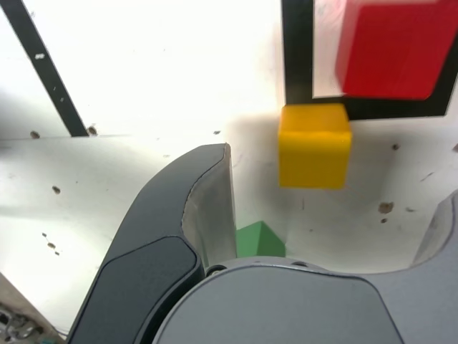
Question: What's the grasp width for the yellow cube at pixel (315,142)?
A: 2.7 cm
B: 3.9 cm
Answer: B

Question: Work out how long the yellow cube at pixel (315,142) is.
A: 5.6 cm
B: 8.2 cm
C: 2.6 cm
D: 3.8 cm
Answer: A

Question: Given the red cube at pixel (389,50) and the green cube at pixel (259,240), return the one farther from the camera.
A: the green cube
B: the red cube
Answer: A

